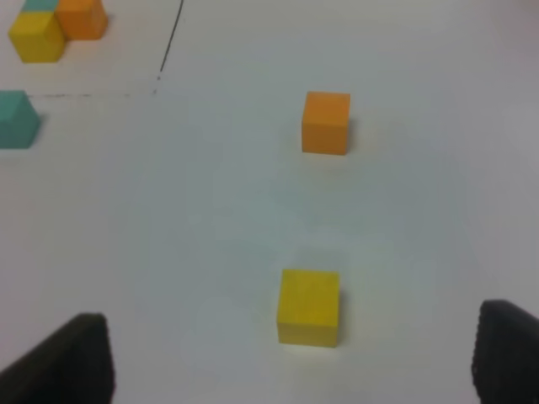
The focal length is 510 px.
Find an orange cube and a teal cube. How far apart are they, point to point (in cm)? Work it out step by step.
Orange cube: pixel (326, 124), depth ≈ 41.1 cm
Teal cube: pixel (17, 120), depth ≈ 44.7 cm
Difference across the image ≈ 26.3 cm
Depth difference = 44.7 − 41.1 = 3.6 cm
Total distance = √(difference across the image² + depth difference²) = √(26.3² + 3.6²) = 26.5 cm
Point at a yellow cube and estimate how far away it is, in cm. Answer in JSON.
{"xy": [309, 307], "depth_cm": 31.5}
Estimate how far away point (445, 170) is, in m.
0.43
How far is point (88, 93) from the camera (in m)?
0.50
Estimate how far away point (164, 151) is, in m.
0.46
